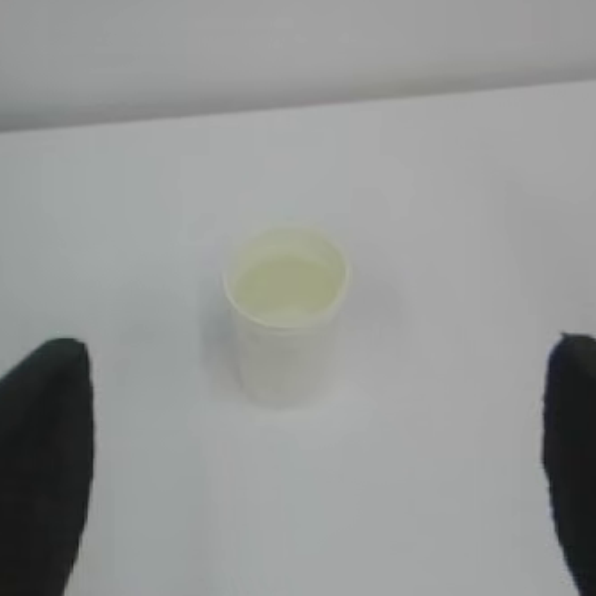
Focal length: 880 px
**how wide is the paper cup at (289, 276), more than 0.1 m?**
no

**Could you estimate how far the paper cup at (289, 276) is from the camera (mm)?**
I'd say 494 mm.

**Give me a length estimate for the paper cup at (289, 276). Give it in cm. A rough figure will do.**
around 10 cm

